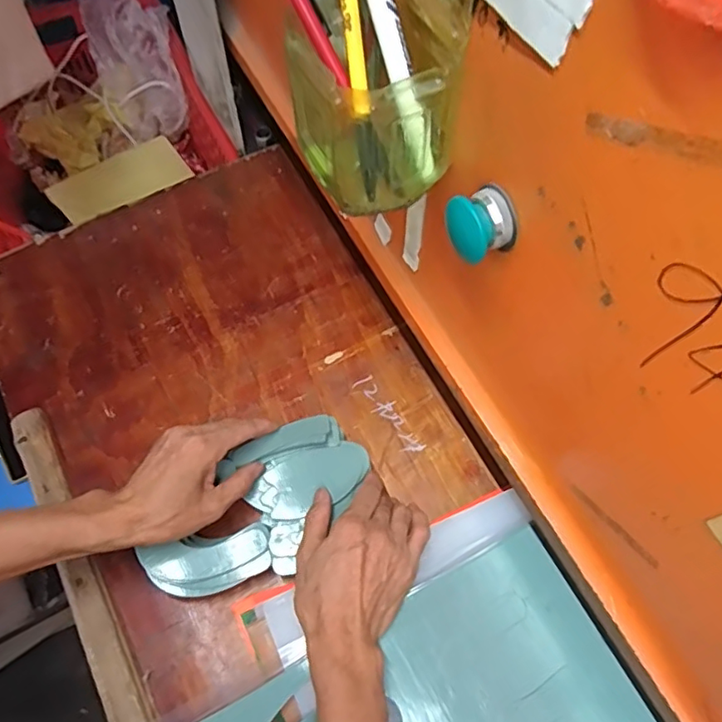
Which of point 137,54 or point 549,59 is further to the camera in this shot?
point 137,54

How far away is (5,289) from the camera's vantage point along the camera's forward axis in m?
0.644

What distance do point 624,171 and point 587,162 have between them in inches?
0.85

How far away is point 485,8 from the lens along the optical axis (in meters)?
0.293

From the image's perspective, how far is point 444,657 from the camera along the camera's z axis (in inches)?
17.14

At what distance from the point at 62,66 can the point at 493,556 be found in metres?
1.006

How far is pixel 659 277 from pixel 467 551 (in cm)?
30.0

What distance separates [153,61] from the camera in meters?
0.870

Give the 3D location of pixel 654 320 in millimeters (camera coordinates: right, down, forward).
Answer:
(132, -17, 266)

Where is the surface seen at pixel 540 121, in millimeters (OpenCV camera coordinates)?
(83, -110, 286)

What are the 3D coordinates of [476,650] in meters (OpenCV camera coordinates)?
(0.092, 0.231, 0.440)

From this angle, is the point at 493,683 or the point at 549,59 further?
the point at 493,683

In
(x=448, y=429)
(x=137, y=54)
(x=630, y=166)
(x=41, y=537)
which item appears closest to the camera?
(x=630, y=166)

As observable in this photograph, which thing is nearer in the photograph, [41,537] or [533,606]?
[41,537]

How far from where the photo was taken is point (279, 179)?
0.724m

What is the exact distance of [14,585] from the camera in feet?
3.732

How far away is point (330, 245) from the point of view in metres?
0.676

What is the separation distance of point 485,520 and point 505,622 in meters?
0.085

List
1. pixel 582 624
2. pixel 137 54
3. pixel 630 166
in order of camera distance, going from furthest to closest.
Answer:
pixel 137 54 > pixel 582 624 > pixel 630 166

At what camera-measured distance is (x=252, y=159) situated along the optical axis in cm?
74.3

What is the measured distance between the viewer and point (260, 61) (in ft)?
2.127

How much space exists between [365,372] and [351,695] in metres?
0.322

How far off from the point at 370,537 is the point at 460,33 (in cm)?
32.9
